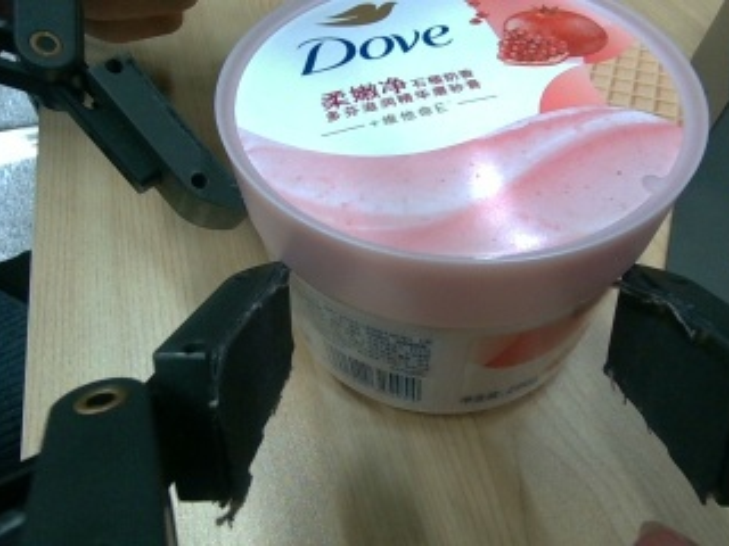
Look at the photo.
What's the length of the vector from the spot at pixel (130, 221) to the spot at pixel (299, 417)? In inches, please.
3.8 inches

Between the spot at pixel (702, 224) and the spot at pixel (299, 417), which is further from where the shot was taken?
The spot at pixel (702, 224)

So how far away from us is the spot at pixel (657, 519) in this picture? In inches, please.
4.6 inches

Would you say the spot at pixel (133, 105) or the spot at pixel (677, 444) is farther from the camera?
The spot at pixel (133, 105)

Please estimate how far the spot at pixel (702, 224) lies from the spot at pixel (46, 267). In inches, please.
8.9 inches

